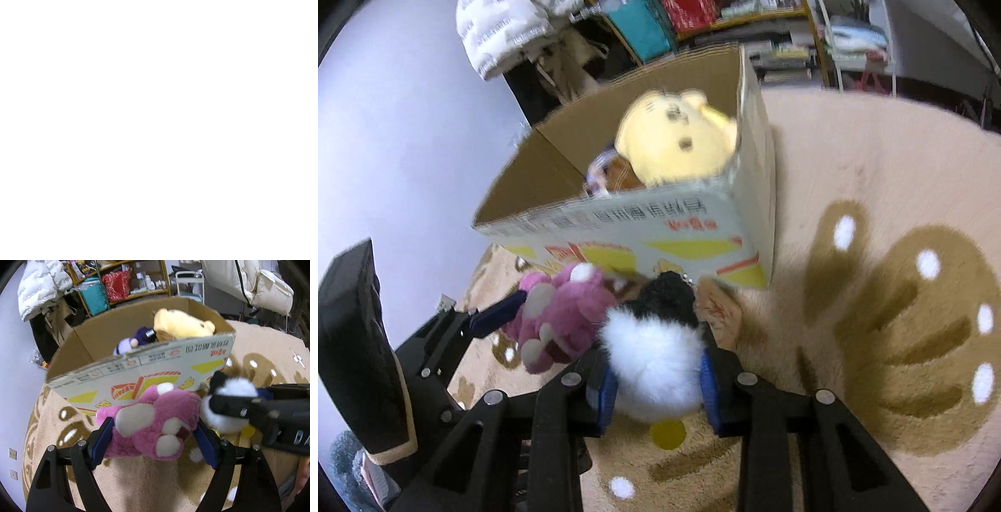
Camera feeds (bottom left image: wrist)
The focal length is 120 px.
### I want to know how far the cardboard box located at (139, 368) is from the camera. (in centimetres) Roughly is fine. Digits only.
12

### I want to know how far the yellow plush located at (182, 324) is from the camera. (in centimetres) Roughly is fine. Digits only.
13

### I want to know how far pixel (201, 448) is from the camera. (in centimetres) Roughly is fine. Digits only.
8

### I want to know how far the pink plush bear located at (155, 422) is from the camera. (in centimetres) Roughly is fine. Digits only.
9

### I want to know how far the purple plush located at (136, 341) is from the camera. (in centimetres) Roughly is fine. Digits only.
17

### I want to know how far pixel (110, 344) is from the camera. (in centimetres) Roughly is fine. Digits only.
23

